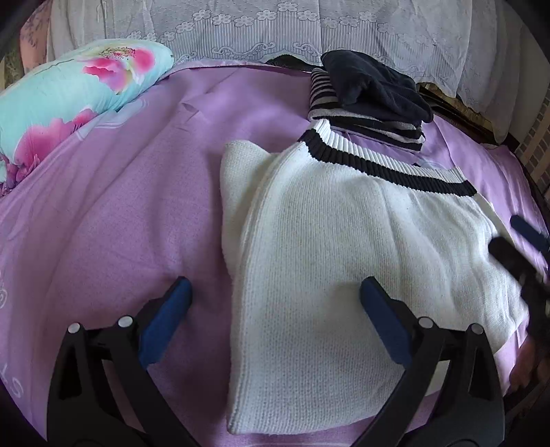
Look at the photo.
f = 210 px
Q1. Quick one: the surface at column 319, row 351 nearer the lens than the purple sheet located at column 120, row 224? (yes/no)
A1. Yes.

Q2. If I'm looking through this camera, how far away is the surface at column 178, row 147? Reply in plain English.
A2. The camera depth at the surface at column 178, row 147 is 6.6 inches.

Q3. how about the surface at column 199, row 375, is it farther than 2 inches from the camera
(yes/no)
A3. Yes.

Q4. The surface at column 221, row 255 or the surface at column 412, row 158, farther from camera? Reply in plain English.
A4. For the surface at column 221, row 255 versus the surface at column 412, row 158, the deeper object is the surface at column 412, row 158.

Q5. depth of the surface at column 366, row 256
Reply in plain English.
A5. The surface at column 366, row 256 is at a depth of 4.7 inches.

Q6. Say how far the surface at column 319, row 351 is from the purple sheet located at column 120, row 224. Reply in plain English.
A6. The segment joining the surface at column 319, row 351 and the purple sheet located at column 120, row 224 has a length of 5.6 inches.

Q7. What's the depth of the surface at column 326, row 47 in this frame? Reply in plain English.
A7. The distance from the camera to the surface at column 326, row 47 comes out to 17.0 inches.

Q8. Estimate, in the real 3D scene, the distance from the surface at column 326, row 47 to the surface at column 412, row 158. Reply in plain English.
A8. In the real scene, the surface at column 326, row 47 and the surface at column 412, row 158 are separated by 16.4 inches, point to point.

